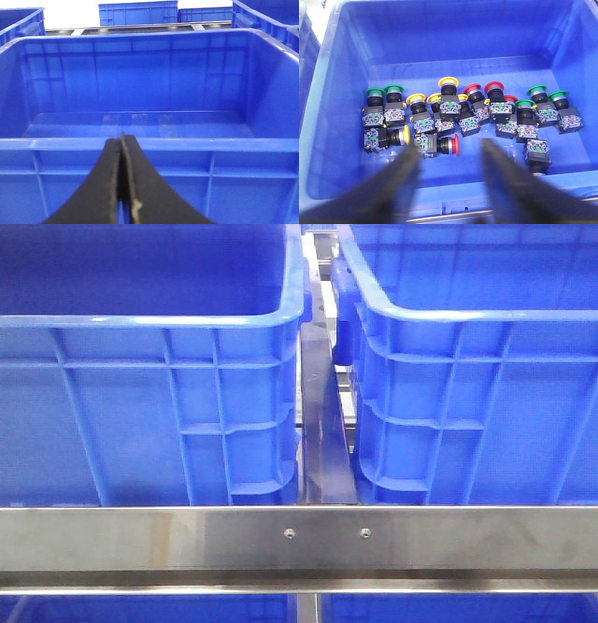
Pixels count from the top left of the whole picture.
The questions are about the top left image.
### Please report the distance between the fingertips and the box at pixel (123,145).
I'd put it at 15 mm.

